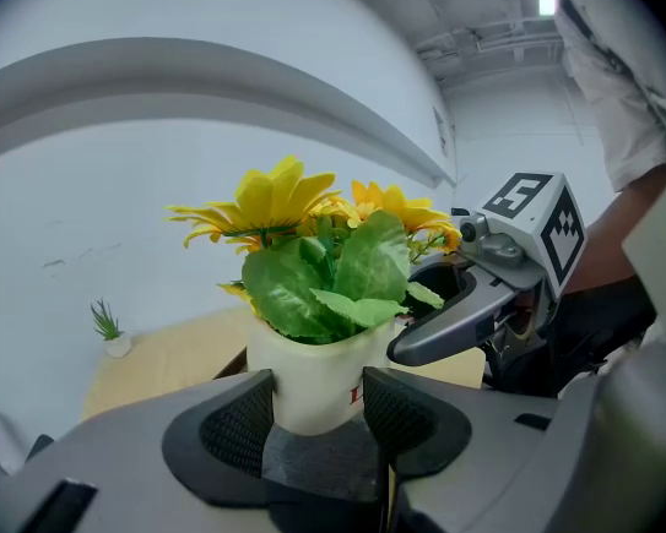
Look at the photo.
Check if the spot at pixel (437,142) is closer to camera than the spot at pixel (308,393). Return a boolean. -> false
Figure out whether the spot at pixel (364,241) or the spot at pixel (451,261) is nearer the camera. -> the spot at pixel (364,241)
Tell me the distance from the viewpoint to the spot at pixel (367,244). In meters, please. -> around 0.099 m
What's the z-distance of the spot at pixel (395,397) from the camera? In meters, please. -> around 0.066 m
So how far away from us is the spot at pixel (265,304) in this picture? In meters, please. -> around 0.093 m
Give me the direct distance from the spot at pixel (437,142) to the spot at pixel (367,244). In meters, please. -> around 2.135 m
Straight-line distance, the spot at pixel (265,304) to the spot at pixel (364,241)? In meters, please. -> around 0.063 m
